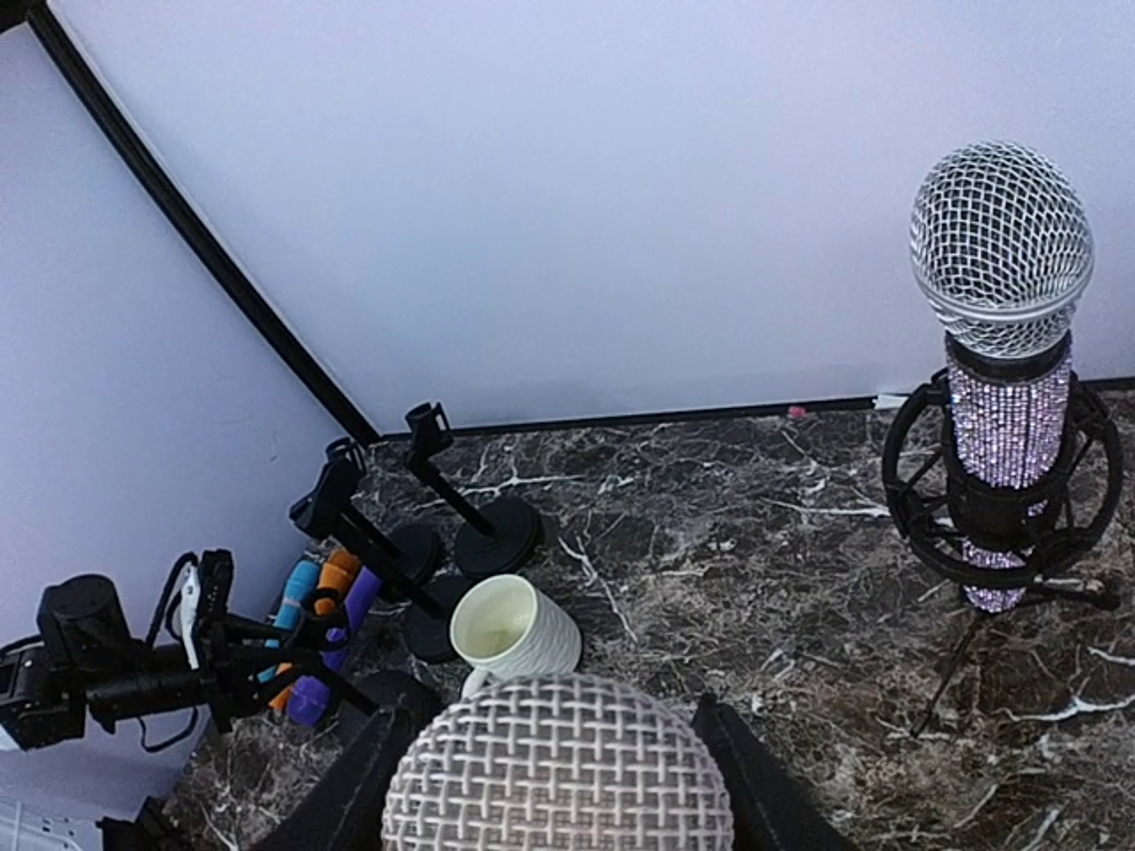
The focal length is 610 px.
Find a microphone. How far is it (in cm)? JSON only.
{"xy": [570, 761], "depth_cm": 6.0}
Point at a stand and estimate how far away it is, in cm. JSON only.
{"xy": [499, 536], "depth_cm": 69.3}
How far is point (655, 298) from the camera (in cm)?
63.2
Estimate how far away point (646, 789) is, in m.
0.064
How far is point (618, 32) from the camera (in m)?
0.430
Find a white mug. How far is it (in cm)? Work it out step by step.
Location: (509, 610)
Opposite edges: (453, 642), (569, 615)
Size in the image = sqrt((569 - 453)**2 + (642 - 615)**2) = 119 px
Real size ~ 10.9 cm
Distance from the camera = focal length * real size / size in the image = 610 * 10.9 / 119 = 55.9 cm
